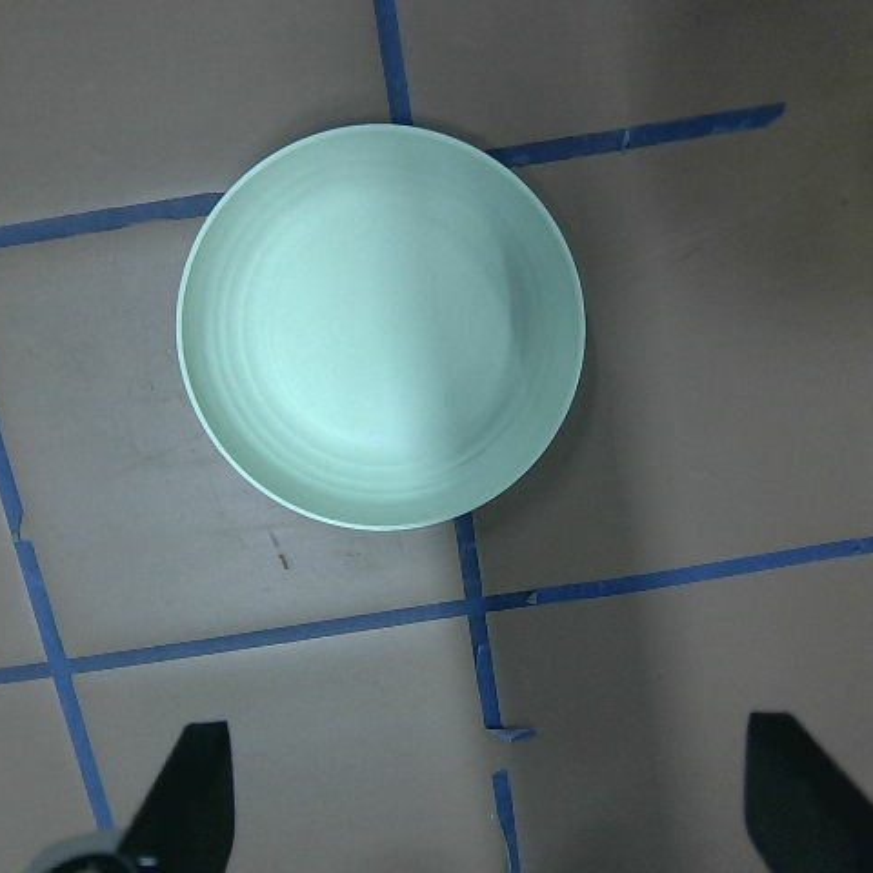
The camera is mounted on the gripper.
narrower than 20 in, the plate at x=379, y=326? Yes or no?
yes
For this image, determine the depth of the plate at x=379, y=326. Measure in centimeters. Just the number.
43.2
